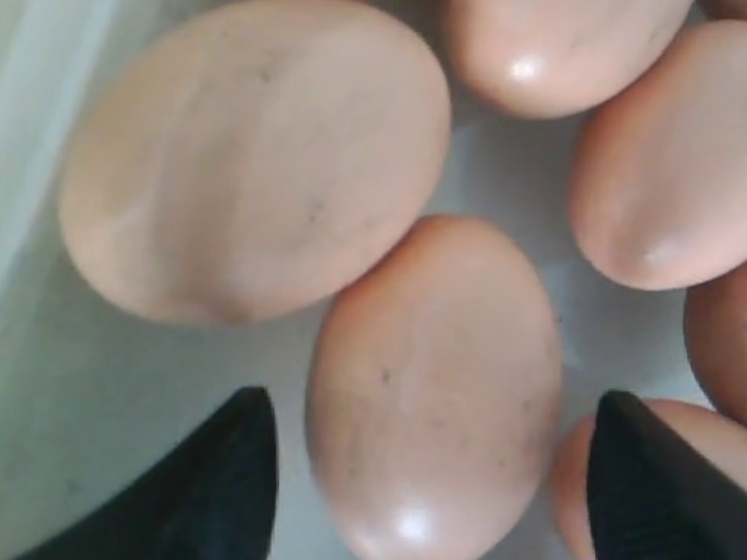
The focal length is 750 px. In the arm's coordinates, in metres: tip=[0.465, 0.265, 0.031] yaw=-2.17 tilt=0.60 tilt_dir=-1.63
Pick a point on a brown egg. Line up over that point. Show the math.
Brown egg: at (259, 157)
Going straight down, the gripper lands at: (440, 441)
Error right in the picture ≈ -0.033 m
Error up in the picture ≈ 0.044 m
Picture right, in the arm's axes = (cos(yaw), sin(yaw)) = (cos(-2.17), sin(-2.17)) = (-0.564, -0.826)
Picture up, in the arm's axes = (-sin(yaw), cos(yaw)) = (0.826, -0.564)
Move = error right · picture right + error up · picture up = -0.033 · (-0.564, -0.826) + 0.044 · (0.826, -0.564) = (0.055, 0.002) m
New position = tip + move = (0.465, 0.265) + (0.055, 0.002) = (0.520, 0.267) m
Distance to move = √(0.055² + 0.002²) = 0.055 m
Lined up before moving (within 0.02 m)? 0.055 ≥ 0.02, so no
